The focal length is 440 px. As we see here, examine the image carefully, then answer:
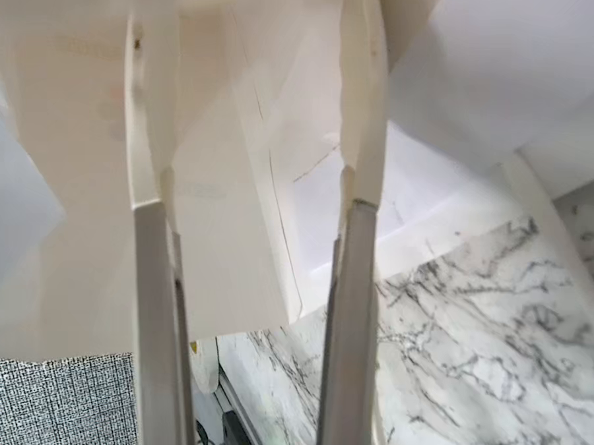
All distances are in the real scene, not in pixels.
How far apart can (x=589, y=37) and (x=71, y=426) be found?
25.95 inches

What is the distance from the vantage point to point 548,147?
10.6 centimetres

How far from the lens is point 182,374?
80 mm

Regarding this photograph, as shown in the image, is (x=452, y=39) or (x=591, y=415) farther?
(x=452, y=39)

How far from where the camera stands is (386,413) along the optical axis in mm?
177

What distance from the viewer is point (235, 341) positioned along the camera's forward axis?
35.5 centimetres

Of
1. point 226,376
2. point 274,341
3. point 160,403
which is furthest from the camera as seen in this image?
point 226,376

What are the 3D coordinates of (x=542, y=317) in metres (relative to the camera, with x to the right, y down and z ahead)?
(0.059, 0.022, 0.112)

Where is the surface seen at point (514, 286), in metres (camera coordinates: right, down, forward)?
(0.055, 0.016, 0.118)

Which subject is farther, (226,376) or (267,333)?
(226,376)

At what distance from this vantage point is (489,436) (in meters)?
0.132

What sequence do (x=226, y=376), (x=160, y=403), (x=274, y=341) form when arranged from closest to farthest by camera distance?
1. (x=160, y=403)
2. (x=274, y=341)
3. (x=226, y=376)

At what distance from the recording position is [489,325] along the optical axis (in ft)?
0.415

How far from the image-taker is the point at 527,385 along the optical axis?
0.389 feet

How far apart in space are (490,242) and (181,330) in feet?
0.276

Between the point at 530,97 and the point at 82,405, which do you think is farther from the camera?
the point at 82,405

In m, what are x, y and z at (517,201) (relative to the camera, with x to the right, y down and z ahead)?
(0.053, -0.004, 0.114)

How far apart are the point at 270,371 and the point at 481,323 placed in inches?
7.49

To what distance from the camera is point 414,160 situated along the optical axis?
144mm

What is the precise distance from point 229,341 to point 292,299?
17.1cm

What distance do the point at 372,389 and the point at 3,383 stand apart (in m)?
0.589

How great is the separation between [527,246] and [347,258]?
0.168 feet

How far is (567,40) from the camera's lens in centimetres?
9.9
